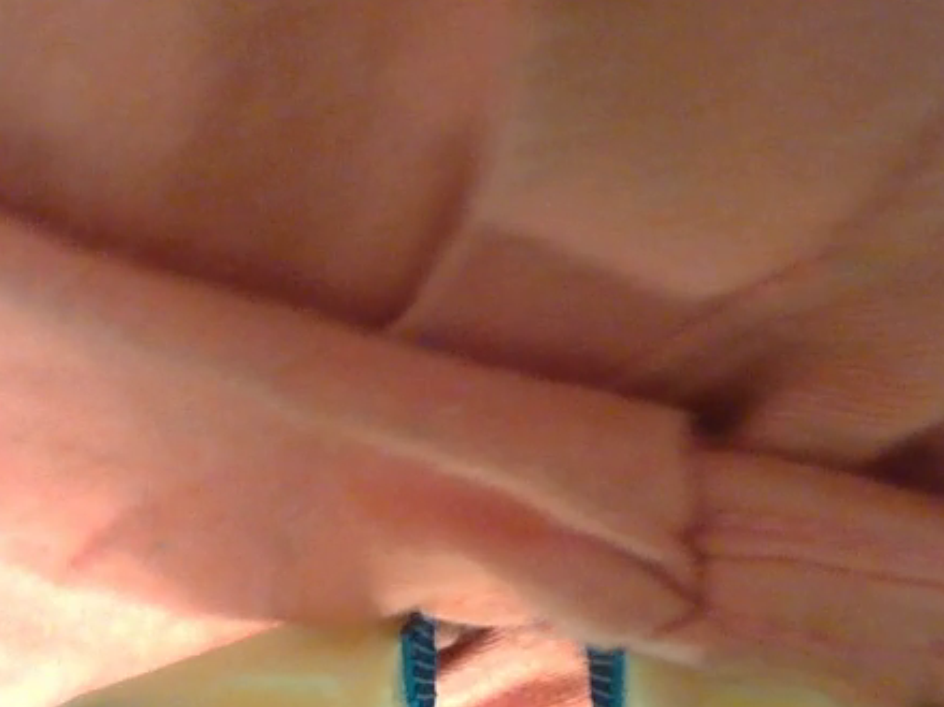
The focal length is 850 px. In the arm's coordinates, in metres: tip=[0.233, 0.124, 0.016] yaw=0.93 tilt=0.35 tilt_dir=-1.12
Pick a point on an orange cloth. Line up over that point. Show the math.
Orange cloth: at (641, 231)
Spot straight below the gripper: (517, 630)
Error right in the image ≈ 0.007 m
Error up in the image ≈ 0.048 m
Image right, in the arm's axes = (cos(yaw), sin(yaw)) = (cos(0.93), sin(0.93)) = (0.598, 0.802)
Image up, in the arm's axes = (-sin(yaw), cos(yaw)) = (-0.802, 0.598)
Move = error right × image right + error up × image up = 0.007 × (0.598, 0.802) + 0.048 × (-0.802, 0.598) = (-0.034, 0.034) m
Target = tip + move = (0.233, 0.124) + (-0.034, 0.034) = (0.199, 0.158) m
Distance to move = √((-0.034)² + 0.034²) = 0.048 m
Already lined up (within 0.02 m)? 0.048 ≥ 0.02, so no
